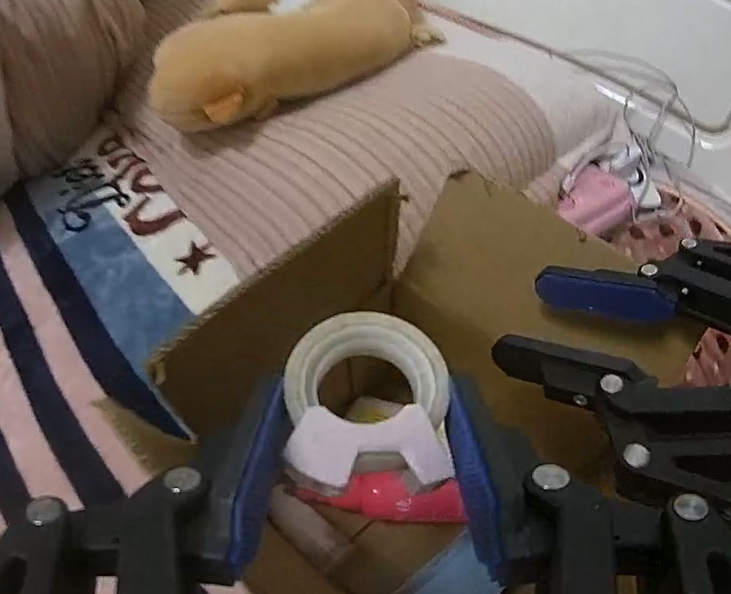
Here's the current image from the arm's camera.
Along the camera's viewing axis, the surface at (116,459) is 29.4 cm out.
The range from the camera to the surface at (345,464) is 10.5 cm.
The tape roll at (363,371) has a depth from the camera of 29.0 cm.
